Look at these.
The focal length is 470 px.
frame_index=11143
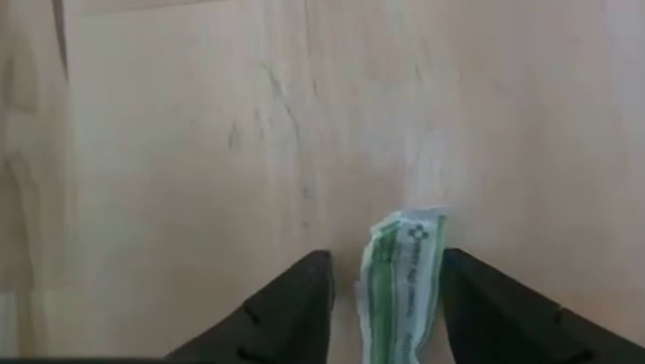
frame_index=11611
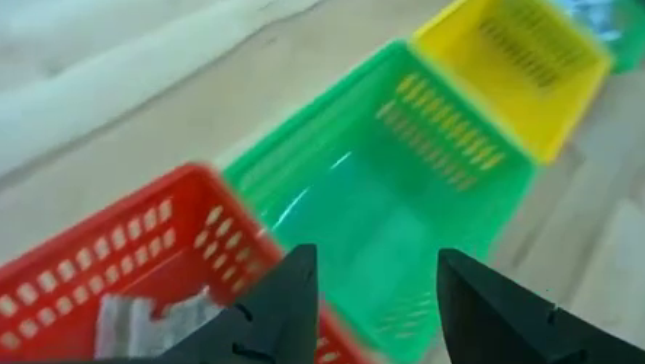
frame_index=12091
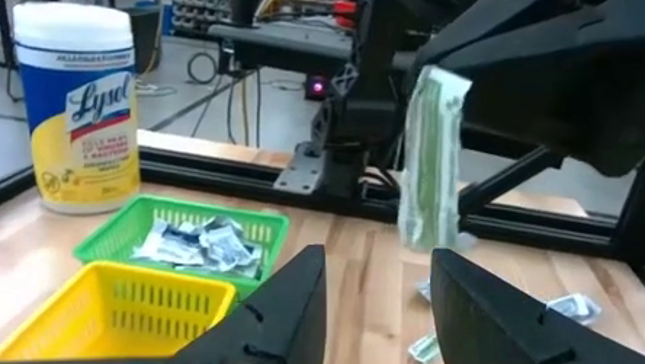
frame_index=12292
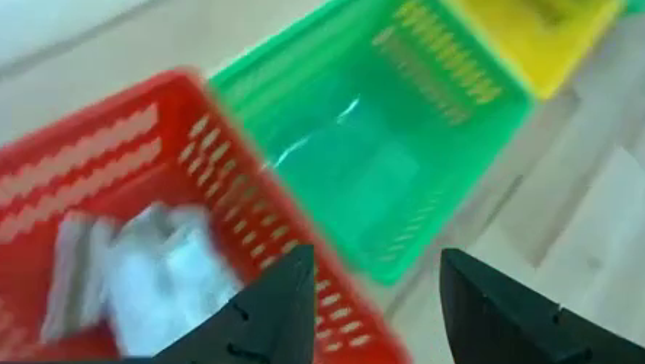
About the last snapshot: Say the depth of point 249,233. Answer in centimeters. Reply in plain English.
Looks like 21.7 cm.
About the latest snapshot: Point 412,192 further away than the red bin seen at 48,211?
yes
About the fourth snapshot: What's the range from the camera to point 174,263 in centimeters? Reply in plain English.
Depth: 19.9 cm.
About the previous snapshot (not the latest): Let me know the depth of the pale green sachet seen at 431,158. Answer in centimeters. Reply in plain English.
Its depth is about 10.4 cm.
